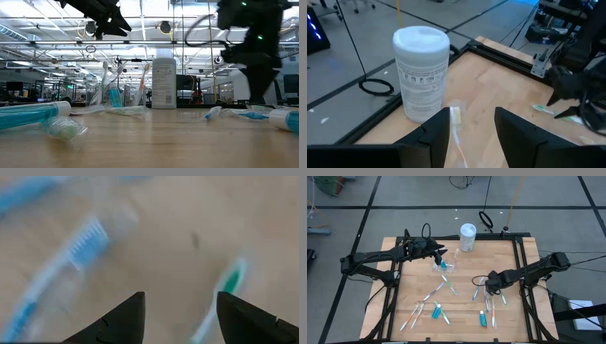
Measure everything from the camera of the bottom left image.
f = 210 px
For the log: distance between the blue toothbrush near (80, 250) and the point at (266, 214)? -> 0.129 m
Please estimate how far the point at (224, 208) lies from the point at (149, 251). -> 0.058 m
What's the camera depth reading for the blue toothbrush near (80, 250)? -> 0.139 m
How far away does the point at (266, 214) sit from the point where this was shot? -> 0.144 m
